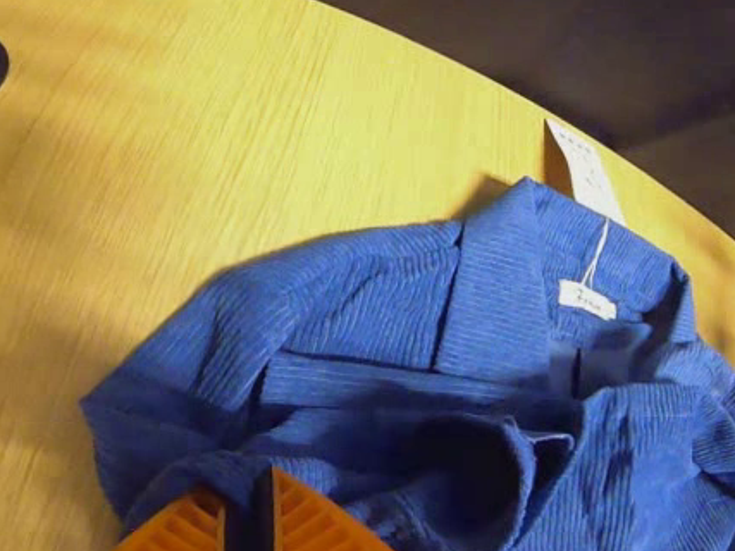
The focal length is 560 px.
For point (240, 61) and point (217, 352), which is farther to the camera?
point (240, 61)

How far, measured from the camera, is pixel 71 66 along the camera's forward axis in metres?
0.231

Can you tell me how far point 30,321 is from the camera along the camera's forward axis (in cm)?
18.7

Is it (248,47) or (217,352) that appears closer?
(217,352)

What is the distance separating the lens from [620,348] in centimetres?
30.4

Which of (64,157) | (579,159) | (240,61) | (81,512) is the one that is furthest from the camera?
(579,159)

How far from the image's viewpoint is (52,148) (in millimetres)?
214

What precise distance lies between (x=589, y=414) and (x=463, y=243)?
0.111m

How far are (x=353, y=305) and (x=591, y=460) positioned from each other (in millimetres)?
143

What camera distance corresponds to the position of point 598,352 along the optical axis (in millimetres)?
297

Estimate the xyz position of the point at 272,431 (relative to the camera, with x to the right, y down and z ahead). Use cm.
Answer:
(-3.3, 6.6, 19.4)

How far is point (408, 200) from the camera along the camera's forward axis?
284 mm

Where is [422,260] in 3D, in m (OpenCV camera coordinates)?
(0.026, -0.008, 0.255)

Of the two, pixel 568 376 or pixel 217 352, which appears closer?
pixel 217 352

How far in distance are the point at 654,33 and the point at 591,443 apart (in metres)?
0.256

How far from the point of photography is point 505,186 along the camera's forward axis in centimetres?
31.9

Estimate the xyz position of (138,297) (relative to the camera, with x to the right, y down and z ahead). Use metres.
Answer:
(-0.092, 0.010, 0.209)

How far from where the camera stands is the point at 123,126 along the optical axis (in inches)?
9.14

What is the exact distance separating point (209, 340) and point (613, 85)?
0.315 meters

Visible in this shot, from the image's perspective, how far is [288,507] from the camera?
0.383 ft

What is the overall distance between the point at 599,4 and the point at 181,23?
0.239 m

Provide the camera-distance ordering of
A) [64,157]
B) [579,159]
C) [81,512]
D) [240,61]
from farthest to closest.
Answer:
[579,159] → [240,61] → [64,157] → [81,512]

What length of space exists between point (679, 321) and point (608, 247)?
0.074 m
